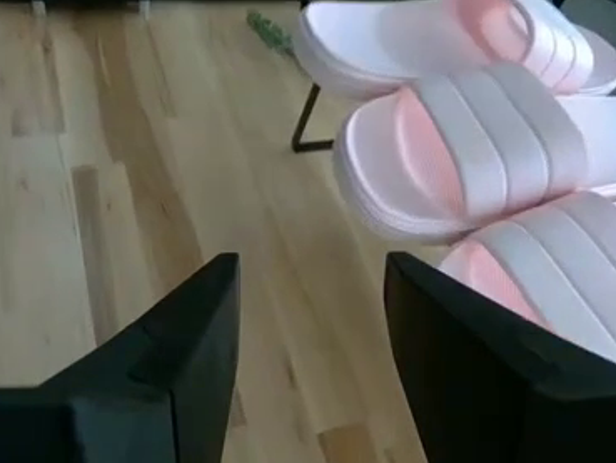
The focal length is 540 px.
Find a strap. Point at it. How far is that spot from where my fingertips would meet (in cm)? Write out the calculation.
Where the fingertips would meet: at (322, 273), depth ≈ 10.9 cm
Strap: at (489, 141), depth ≈ 28.1 cm
Forward = object depth - fingertip depth = 28.1 - 10.9 = 17.2 cm
Right of the fingertips ≈ 10.4 cm
Down from the fingertips ≈ -3.9 cm
Distance = sqrt(forward^2 + right^2 + down^2) = sqrt(17.2^2 + 10.4^2 + (-3.9)^2) = 20.5 cm
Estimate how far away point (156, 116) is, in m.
0.509
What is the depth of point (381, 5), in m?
0.383
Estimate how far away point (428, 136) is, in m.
0.295
